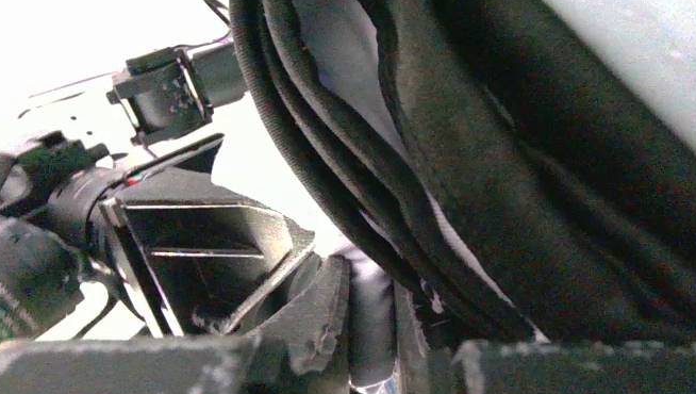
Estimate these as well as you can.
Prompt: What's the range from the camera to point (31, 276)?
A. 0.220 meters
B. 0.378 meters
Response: A. 0.220 meters

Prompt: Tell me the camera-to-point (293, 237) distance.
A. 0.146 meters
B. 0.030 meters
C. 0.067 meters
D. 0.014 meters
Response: A. 0.146 meters

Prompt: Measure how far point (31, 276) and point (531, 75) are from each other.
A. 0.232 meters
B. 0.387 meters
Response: A. 0.232 meters

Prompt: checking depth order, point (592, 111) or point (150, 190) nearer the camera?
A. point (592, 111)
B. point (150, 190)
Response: A. point (592, 111)

